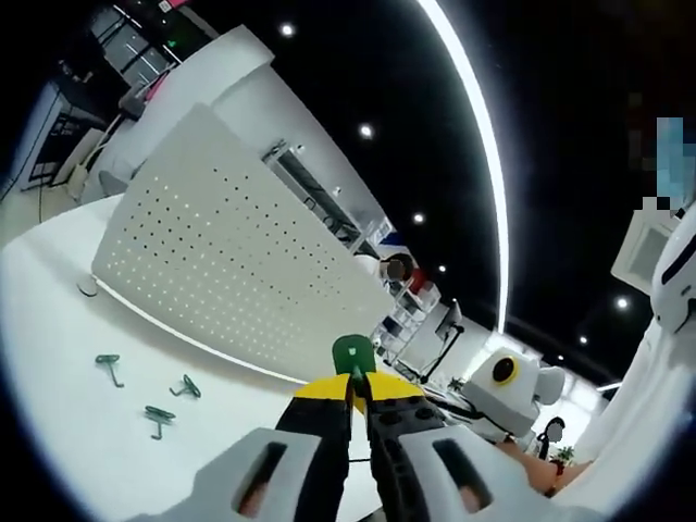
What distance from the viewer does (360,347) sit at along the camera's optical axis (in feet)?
0.407

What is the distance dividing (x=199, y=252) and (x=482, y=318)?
6189 millimetres

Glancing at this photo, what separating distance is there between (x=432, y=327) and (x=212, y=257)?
571.8 cm

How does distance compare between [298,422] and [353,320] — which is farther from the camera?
[353,320]

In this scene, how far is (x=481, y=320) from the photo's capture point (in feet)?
17.189

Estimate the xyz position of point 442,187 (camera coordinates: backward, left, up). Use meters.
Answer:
(-2.873, -1.216, 1.090)

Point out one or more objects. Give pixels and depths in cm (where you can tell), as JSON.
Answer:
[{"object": "long curved light strip", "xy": [486, 141], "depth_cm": 134.7}, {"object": "white pegboard", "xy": [228, 261], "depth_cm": 37.6}, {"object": "white table", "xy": [49, 348]}, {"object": "green hook", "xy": [352, 353], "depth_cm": 12.4}, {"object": "worktop", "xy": [65, 326]}]

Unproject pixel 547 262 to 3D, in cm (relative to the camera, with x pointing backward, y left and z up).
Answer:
(-245.2, -281.0, 5.9)

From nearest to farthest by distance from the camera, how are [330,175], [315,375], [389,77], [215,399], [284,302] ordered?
[215,399], [284,302], [315,375], [389,77], [330,175]

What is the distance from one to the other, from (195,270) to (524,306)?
5.143m

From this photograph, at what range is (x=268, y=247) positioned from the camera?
41.3 cm

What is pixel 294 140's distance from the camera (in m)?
2.011

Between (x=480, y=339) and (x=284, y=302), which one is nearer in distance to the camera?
(x=284, y=302)

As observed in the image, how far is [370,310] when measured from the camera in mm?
649

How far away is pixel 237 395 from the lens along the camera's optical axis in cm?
34.7

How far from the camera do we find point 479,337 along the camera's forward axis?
5175 mm

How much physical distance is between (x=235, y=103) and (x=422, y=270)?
5.019 metres

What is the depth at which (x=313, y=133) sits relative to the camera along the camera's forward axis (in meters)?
2.666
